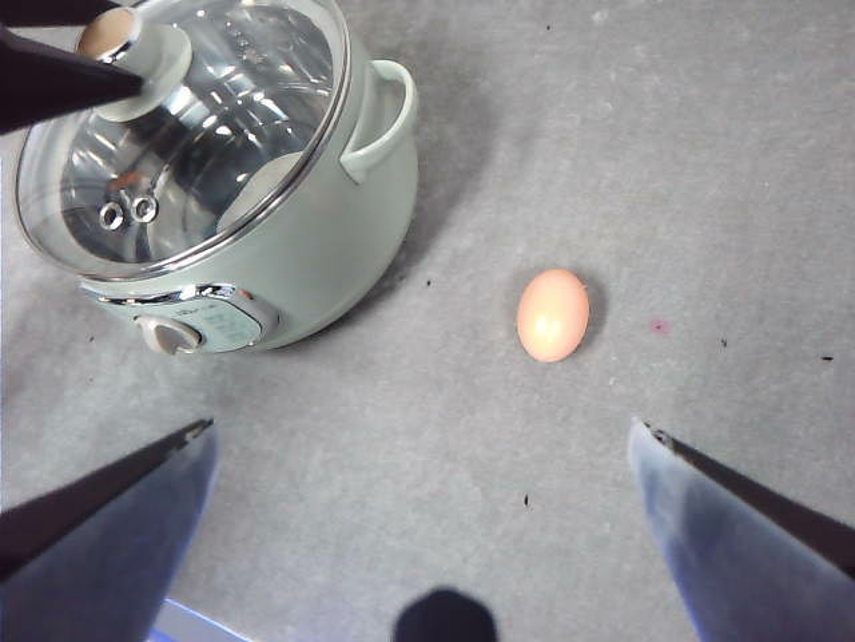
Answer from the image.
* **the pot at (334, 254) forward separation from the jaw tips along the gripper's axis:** 24.6 cm
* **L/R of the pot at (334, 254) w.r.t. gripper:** left
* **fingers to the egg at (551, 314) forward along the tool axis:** 21.9 cm
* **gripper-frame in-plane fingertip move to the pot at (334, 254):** 6.3 cm to the left; 2.5 cm down
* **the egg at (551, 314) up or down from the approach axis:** down
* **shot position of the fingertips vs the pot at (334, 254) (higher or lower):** lower
